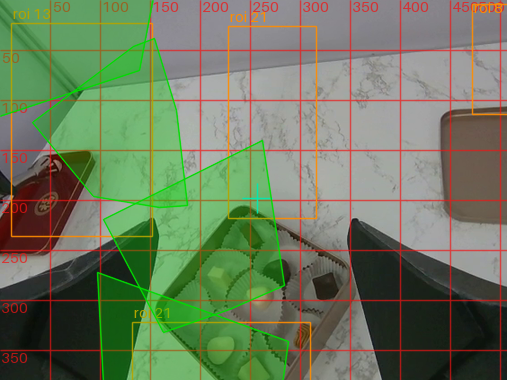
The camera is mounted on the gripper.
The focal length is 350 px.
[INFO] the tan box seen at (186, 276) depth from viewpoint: 46.5 cm
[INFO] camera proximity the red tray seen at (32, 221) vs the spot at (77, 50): the red tray seen at (32, 221)
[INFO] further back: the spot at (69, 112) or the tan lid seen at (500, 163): the spot at (69, 112)
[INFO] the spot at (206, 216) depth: 56.5 cm
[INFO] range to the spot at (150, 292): 52.1 cm
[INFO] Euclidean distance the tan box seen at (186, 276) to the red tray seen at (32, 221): 42.1 cm
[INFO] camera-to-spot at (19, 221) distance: 70.7 cm
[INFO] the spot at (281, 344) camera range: 40.3 cm
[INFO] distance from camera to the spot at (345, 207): 49.5 cm
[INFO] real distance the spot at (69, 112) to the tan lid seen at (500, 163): 92.6 cm
